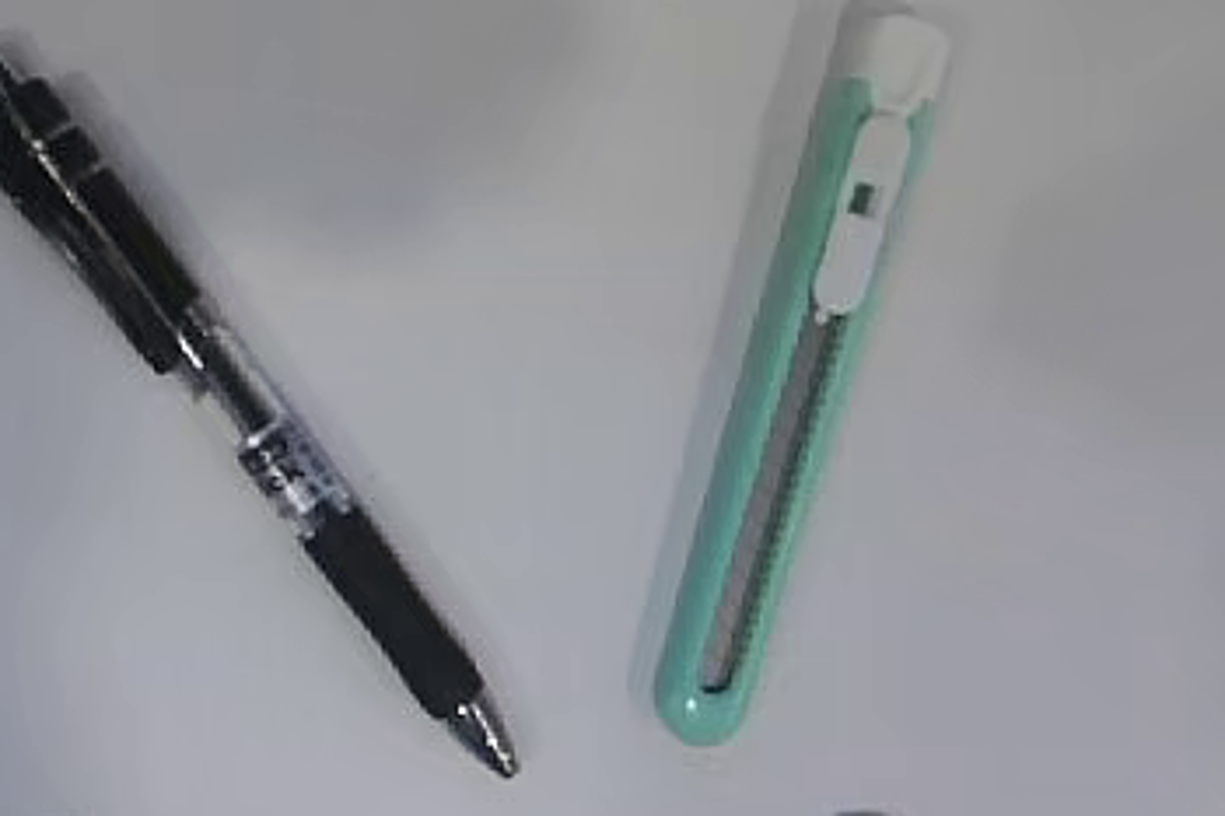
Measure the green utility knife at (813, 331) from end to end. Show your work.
Physical span ≈ 12.9 cm
Edge pixels: (694, 744), (906, 10)
Span in the image = √((906 - 694)² + (744 - 10)²) = 764 px
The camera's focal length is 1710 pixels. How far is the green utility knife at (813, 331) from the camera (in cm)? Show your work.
Depth = focal length · physical span / span in the image = 1710 · 12.9 / 764 = 28.9 cm
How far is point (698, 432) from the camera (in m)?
0.299
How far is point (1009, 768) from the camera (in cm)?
31.2
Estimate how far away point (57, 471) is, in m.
0.286
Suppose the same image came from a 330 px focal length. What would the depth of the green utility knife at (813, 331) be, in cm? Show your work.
Depth = focal length · physical span / span in the image = 330 · 12.9 / 764 = 5.6 cm
